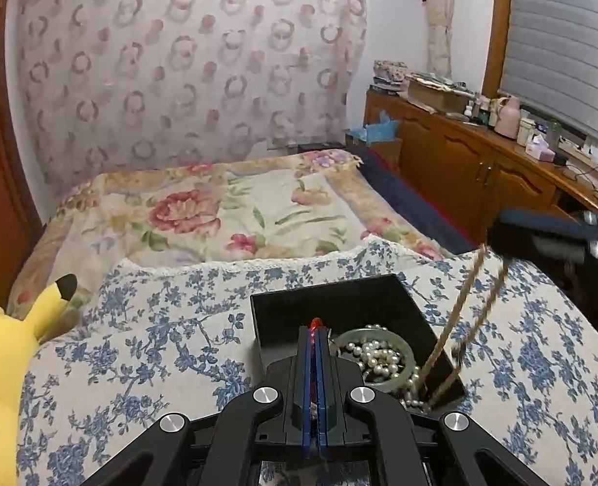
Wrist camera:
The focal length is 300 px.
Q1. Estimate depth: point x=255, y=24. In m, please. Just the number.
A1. 1.481

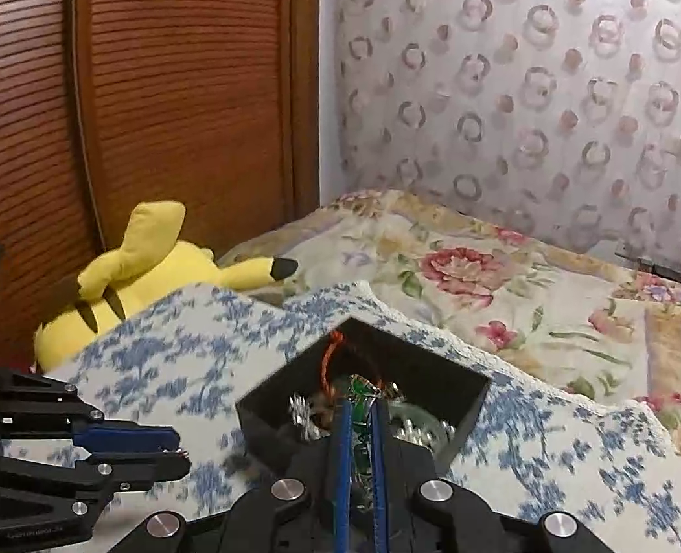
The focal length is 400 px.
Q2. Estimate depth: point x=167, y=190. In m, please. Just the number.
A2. 0.957

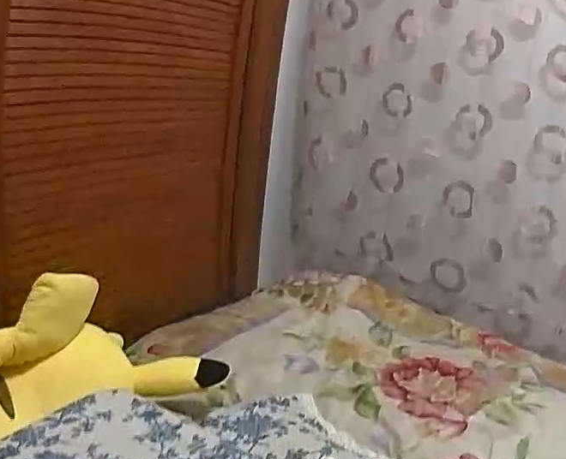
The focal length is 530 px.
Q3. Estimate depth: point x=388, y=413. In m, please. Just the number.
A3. 0.984

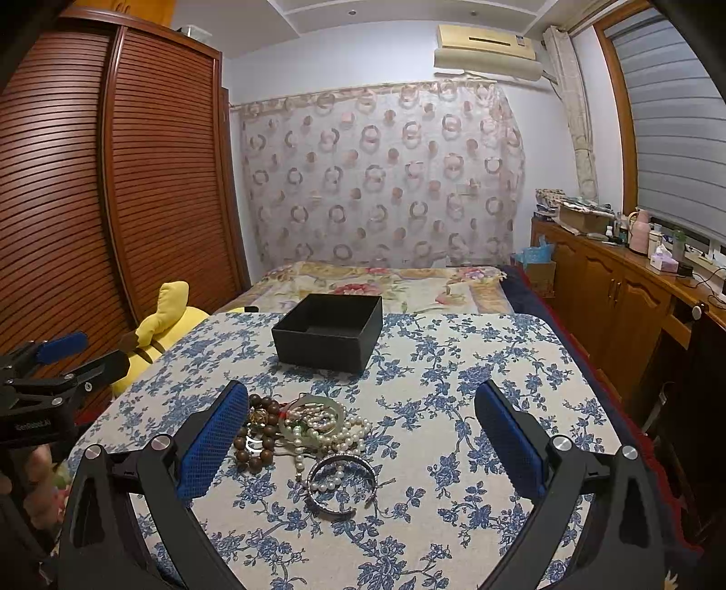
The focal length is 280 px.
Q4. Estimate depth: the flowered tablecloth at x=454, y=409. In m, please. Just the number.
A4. 0.284

